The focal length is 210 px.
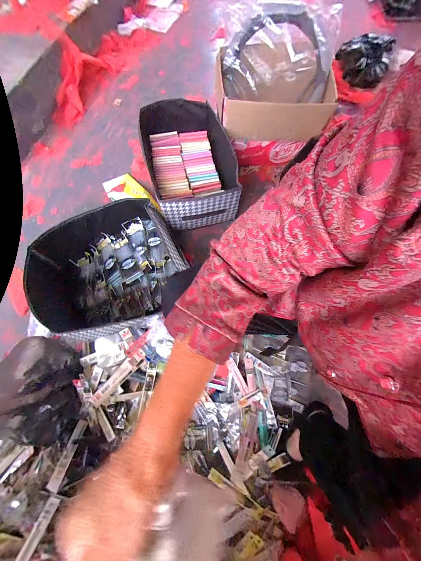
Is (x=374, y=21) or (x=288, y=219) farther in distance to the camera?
(x=374, y=21)

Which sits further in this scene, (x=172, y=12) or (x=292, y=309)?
(x=172, y=12)

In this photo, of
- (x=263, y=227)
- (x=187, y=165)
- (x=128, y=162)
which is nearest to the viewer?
(x=263, y=227)

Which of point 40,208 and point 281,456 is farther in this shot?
point 40,208

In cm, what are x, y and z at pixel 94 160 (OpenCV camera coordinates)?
(-51.9, -53.6, 92.8)

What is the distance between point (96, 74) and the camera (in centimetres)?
103.5

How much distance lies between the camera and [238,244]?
0.212 m

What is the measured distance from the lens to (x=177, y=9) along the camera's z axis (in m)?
1.207

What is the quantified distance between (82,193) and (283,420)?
3.741 feet

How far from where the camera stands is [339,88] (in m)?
1.056

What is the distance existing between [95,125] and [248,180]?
796 mm

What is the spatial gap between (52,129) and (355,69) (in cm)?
152.3

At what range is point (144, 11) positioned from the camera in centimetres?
127.4

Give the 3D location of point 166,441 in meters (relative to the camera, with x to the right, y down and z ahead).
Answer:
(-0.035, 0.126, 0.162)

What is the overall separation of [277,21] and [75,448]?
1461 millimetres

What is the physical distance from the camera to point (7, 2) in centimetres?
93.0

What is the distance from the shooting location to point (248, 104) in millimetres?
665

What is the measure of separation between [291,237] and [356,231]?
0.143ft

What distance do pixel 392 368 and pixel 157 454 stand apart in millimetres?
201

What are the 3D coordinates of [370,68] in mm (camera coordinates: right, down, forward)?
(811, -1078, 1051)

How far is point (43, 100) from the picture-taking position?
36.84 inches

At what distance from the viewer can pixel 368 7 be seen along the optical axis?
4.580 ft

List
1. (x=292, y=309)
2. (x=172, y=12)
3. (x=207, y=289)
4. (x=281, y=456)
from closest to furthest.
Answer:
(x=207, y=289), (x=292, y=309), (x=281, y=456), (x=172, y=12)
